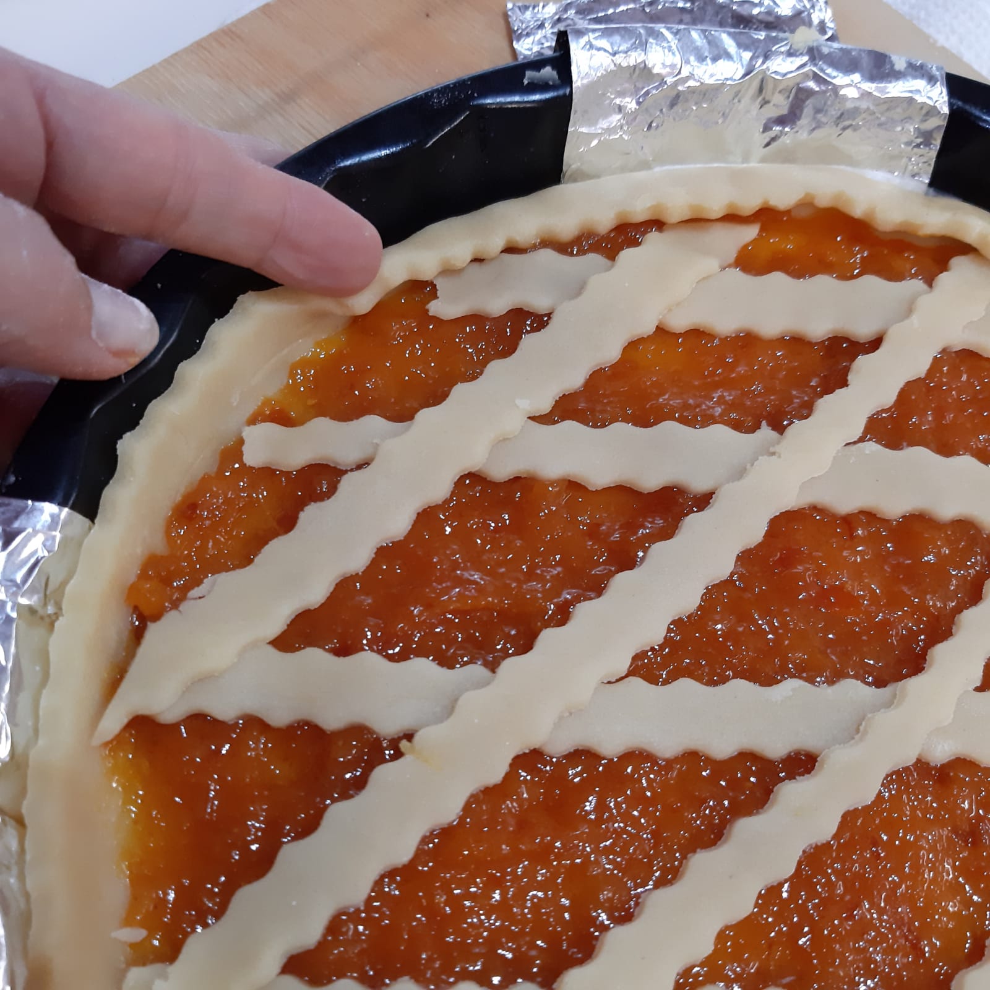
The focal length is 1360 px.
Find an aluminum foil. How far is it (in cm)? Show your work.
Location: (747, 102)
Endpoints: (575, 93), (946, 111)
Apparent size = √((946 - 575)² + (111 - 93)²) = 371 px
True size ≈ 6.2 cm
Distance = focal length × true size / apparent size = 1360 × 6.2 / 371 = 22.7 cm
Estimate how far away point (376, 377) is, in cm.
22.3
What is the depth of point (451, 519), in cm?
21.3
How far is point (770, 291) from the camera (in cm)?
22.6
